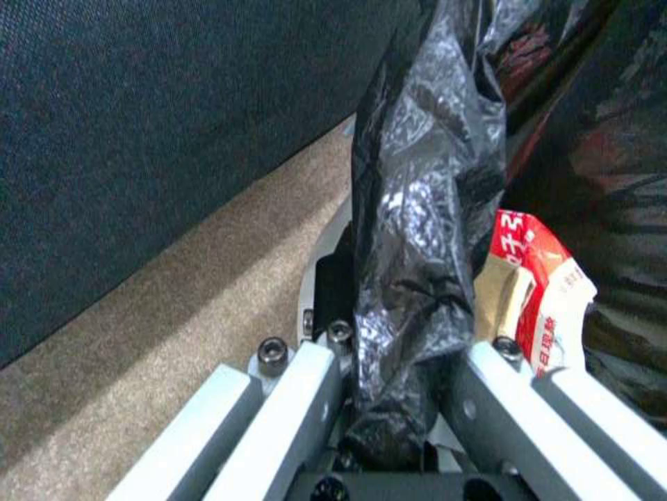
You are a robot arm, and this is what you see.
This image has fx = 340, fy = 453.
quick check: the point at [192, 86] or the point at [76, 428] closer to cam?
point at [192, 86]

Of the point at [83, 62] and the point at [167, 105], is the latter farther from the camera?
Yes

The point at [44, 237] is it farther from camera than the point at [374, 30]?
No

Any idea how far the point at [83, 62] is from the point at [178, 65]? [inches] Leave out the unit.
1.2

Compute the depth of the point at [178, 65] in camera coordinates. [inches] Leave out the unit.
4.9

